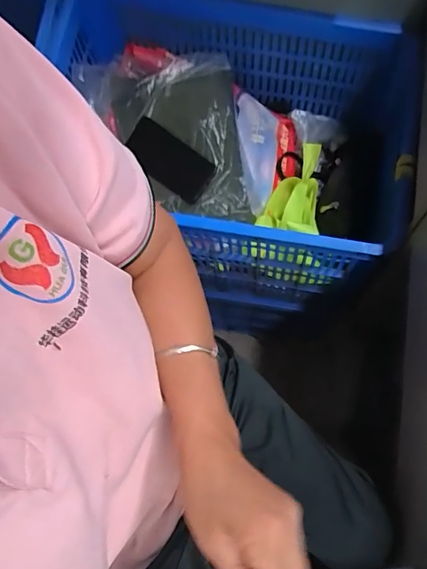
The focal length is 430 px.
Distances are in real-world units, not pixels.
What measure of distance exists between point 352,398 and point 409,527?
1.403ft

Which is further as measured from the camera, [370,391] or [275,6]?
[370,391]

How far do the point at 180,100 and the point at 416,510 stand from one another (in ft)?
2.52

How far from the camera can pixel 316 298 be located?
0.88m

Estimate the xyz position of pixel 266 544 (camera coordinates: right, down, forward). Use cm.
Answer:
(3.2, 15.7, 23.3)

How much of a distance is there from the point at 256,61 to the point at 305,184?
0.23m

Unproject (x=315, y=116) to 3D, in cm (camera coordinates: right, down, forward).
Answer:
(21.7, -32.6, 94.4)

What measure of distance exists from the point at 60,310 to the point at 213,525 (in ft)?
0.52

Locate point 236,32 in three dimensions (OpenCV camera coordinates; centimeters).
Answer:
(5.1, -41.9, 84.9)

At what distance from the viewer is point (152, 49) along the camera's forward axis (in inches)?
35.38

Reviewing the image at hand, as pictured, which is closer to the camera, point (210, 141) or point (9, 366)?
point (9, 366)

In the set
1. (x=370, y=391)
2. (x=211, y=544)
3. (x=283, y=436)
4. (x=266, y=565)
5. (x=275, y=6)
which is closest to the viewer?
(x=266, y=565)

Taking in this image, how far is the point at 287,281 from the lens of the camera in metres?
0.84

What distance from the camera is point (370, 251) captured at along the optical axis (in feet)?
2.09

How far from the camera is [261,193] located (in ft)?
2.85

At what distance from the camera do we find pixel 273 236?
0.67m

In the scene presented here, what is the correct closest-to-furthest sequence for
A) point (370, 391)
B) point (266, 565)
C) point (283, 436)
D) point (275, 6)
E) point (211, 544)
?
point (266, 565)
point (211, 544)
point (283, 436)
point (275, 6)
point (370, 391)

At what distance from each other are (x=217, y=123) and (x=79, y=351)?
2.137ft

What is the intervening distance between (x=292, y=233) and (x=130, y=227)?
383mm

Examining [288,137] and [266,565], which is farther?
[288,137]

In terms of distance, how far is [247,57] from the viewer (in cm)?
88.5

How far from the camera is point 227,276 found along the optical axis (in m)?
0.87

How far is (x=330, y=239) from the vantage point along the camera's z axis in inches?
25.60
